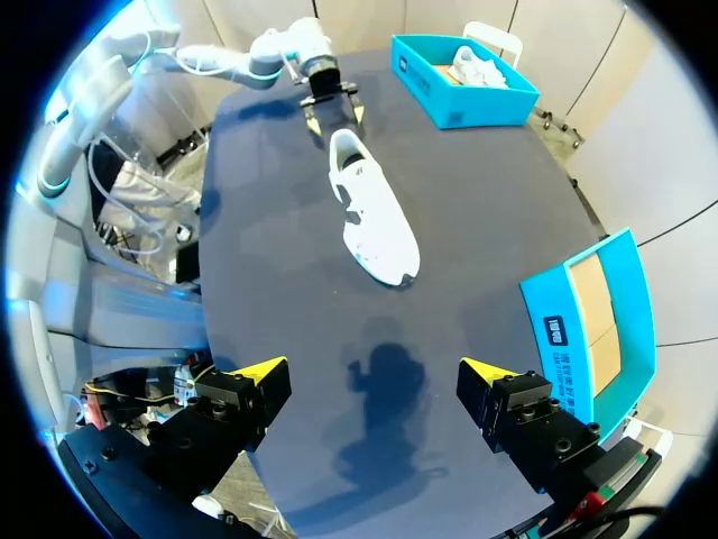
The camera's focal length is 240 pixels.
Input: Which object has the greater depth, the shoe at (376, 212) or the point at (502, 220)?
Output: point at (502, 220)
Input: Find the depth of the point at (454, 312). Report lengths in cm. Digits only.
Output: 39.9
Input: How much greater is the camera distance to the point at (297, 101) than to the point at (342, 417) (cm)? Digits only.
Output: 18.1
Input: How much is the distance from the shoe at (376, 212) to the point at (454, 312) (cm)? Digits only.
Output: 21.8
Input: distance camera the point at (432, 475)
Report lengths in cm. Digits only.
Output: 32.8
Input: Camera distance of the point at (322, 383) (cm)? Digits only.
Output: 38.0
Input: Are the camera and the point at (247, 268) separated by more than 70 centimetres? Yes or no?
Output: no
